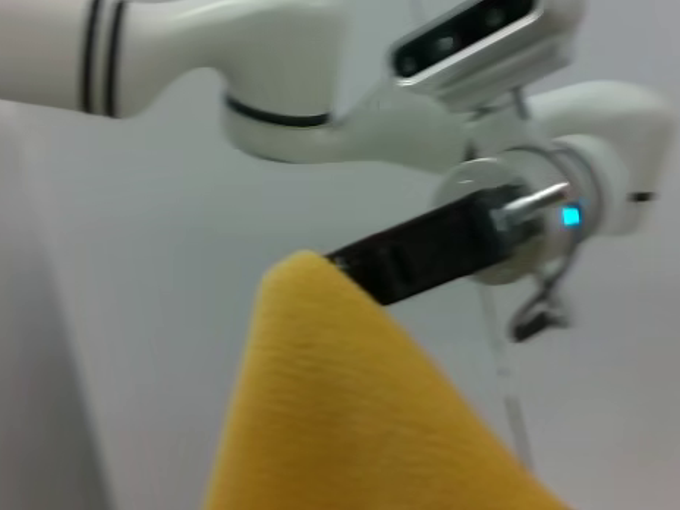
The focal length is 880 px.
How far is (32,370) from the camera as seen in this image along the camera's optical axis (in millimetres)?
2493

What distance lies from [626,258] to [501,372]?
0.154 metres

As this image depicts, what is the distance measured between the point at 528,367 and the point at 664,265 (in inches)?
6.07

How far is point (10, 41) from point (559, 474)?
595 millimetres

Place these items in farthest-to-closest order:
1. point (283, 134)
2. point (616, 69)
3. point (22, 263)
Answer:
point (22, 263) → point (616, 69) → point (283, 134)

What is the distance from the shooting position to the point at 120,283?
2.766ft

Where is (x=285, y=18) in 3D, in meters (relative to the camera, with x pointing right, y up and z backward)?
(-0.031, 0.134, -0.501)

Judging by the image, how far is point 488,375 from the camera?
32.20 inches

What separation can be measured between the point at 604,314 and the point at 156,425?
429 mm

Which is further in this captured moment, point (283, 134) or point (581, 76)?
point (581, 76)

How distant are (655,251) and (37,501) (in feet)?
7.241

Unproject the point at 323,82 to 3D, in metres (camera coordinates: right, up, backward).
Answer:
(-0.010, 0.103, -0.529)

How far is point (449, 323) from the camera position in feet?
2.682

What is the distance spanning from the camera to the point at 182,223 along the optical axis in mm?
833

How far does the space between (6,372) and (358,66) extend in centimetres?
196.4

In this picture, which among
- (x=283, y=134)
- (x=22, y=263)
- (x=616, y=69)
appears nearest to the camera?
(x=283, y=134)

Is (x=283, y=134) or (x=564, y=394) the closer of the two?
(x=283, y=134)

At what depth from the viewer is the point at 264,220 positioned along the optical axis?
2.712 ft

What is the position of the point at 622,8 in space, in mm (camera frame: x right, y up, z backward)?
(255, 224, -793)

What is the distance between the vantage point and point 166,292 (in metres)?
0.839

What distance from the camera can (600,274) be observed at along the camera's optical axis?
0.807 meters

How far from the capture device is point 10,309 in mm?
2460

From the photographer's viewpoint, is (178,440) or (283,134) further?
(178,440)
